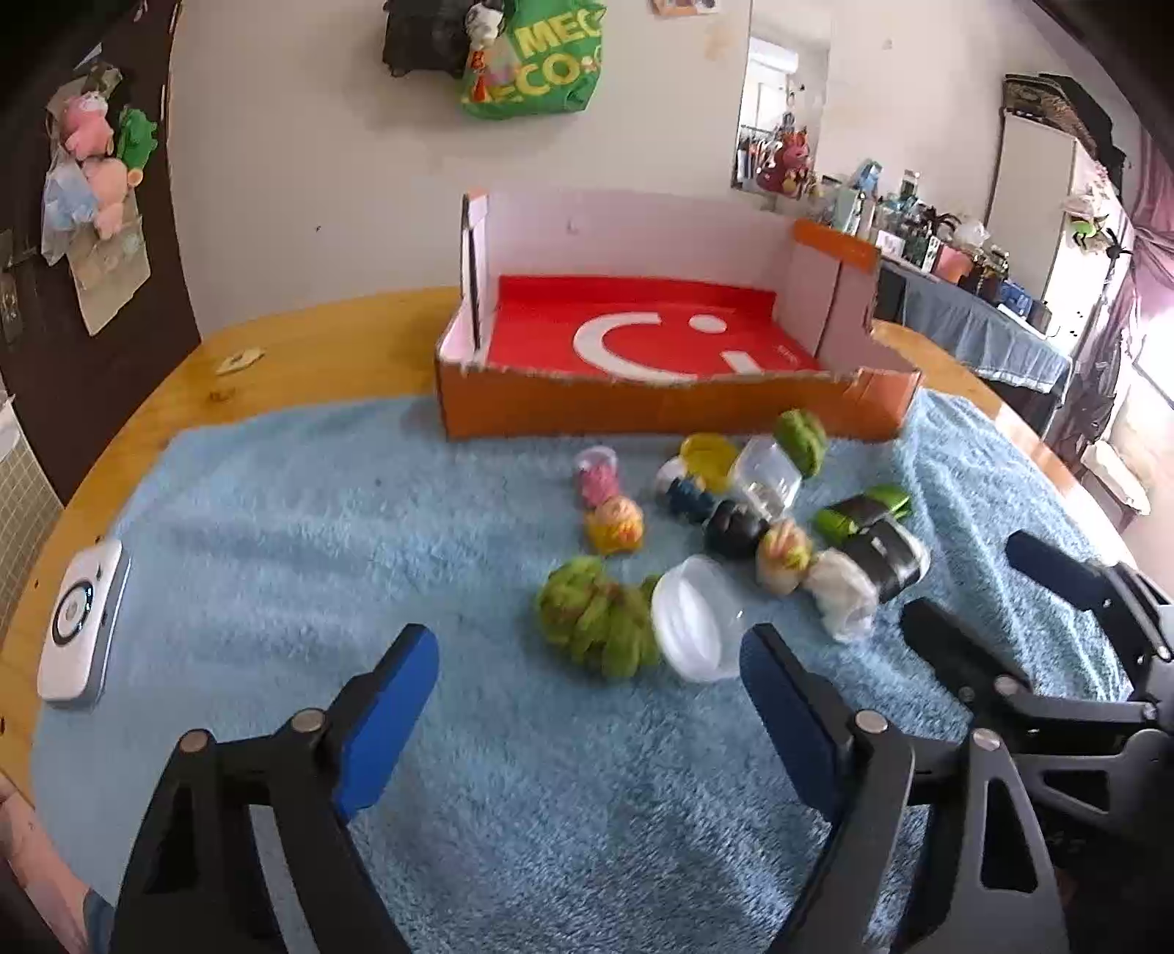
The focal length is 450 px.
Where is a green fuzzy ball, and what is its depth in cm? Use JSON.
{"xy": [587, 616], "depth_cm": 12.9}
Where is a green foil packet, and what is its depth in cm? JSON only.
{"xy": [858, 510], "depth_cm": 18.1}
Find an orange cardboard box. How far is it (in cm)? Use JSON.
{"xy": [660, 407], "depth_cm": 20.7}
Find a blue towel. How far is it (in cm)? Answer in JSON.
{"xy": [330, 514], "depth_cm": 17.9}
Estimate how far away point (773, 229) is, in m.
0.323
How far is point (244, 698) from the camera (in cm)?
11.4
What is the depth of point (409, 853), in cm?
9.0
